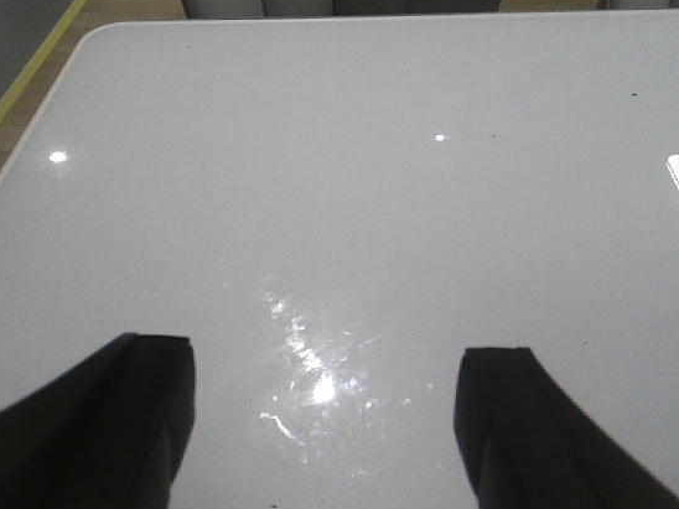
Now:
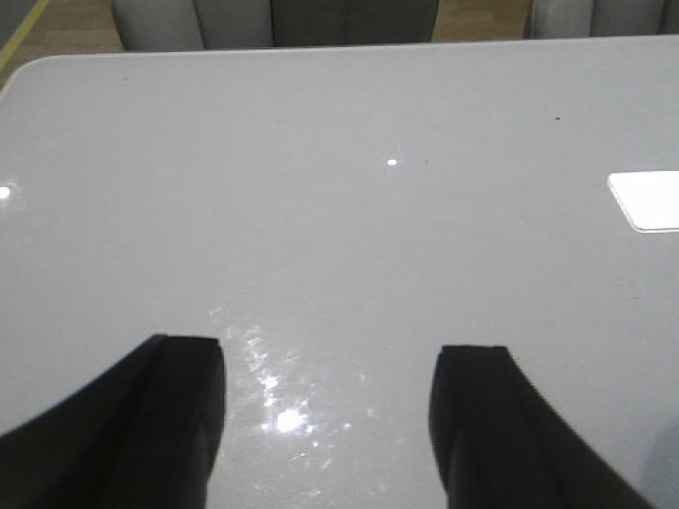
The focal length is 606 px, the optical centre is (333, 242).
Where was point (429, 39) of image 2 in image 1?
[496, 8]
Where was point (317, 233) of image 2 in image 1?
[375, 207]
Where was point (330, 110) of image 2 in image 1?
[390, 82]
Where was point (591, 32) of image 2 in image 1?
[670, 3]
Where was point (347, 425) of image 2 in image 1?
[400, 400]
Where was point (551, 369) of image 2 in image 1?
[614, 356]
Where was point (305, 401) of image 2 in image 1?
[358, 374]
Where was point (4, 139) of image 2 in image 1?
[72, 104]
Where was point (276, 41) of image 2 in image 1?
[337, 9]
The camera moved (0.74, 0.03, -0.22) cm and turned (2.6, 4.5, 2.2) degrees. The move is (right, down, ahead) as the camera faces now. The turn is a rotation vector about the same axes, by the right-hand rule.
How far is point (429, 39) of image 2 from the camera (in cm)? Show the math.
In image 1: (496, 8)
Lens distortion: small
Without the rotation = (496, 8) rotated by (-2.6, -4.5, -2.2) degrees = (436, 38)
Parallax in x = 436 − 429 = 7 px, too small to triangulate
Depth by eye ≈ 97.8 cm
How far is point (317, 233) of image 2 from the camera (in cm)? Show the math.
In image 1: (375, 207)
Lens distortion: small
Without the rotation = (375, 207) rotated by (-2.6, -4.5, -2.2) degrees = (326, 234)
Parallax in x = 326 − 317 = 9 px, too small to triangulate
Depth by eye ≈ 53.9 cm
